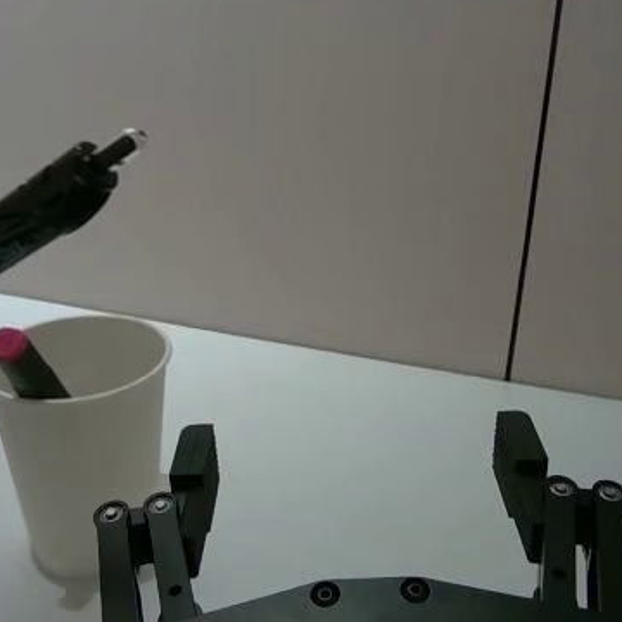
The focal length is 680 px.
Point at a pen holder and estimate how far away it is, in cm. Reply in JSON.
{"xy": [83, 437], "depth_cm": 30.2}
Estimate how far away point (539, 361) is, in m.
0.526
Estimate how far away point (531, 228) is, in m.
0.496
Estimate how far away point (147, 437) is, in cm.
33.1
